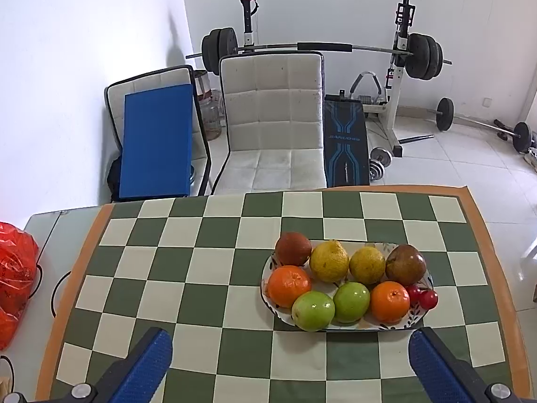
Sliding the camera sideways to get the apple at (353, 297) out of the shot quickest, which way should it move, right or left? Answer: Left
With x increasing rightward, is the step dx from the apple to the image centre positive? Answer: No
